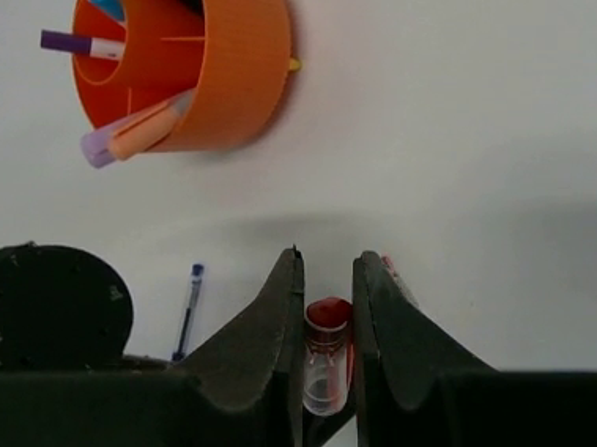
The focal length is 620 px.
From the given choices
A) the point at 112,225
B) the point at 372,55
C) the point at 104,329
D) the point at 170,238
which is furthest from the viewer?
the point at 112,225

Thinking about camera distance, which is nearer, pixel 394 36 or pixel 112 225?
pixel 394 36

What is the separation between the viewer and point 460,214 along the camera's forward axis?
365 millimetres

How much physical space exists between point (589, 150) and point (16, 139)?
0.623 m

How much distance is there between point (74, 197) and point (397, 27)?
0.405 m

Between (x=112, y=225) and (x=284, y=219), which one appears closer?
(x=284, y=219)

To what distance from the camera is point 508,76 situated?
336 millimetres

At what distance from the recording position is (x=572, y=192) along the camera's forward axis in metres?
0.321

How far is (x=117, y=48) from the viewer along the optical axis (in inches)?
15.88

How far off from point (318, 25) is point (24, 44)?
419 mm

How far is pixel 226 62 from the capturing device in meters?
0.370

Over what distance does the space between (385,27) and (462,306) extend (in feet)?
0.591

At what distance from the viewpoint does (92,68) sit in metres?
0.406

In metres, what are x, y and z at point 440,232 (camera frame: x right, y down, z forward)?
(0.087, 0.005, 0.375)

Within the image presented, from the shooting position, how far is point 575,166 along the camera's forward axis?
0.318 meters

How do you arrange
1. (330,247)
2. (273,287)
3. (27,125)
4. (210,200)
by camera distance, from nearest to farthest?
(273,287)
(330,247)
(210,200)
(27,125)

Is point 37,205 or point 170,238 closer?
point 170,238

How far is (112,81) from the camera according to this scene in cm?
38.6

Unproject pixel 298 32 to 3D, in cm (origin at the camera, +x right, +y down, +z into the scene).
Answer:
(0.0, -13.6, 43.0)

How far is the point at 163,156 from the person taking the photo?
1.788 ft

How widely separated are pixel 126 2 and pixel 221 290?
239 mm

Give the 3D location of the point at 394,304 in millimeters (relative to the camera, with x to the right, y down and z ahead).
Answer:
(16, 14, 106)

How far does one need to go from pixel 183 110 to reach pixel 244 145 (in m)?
0.101
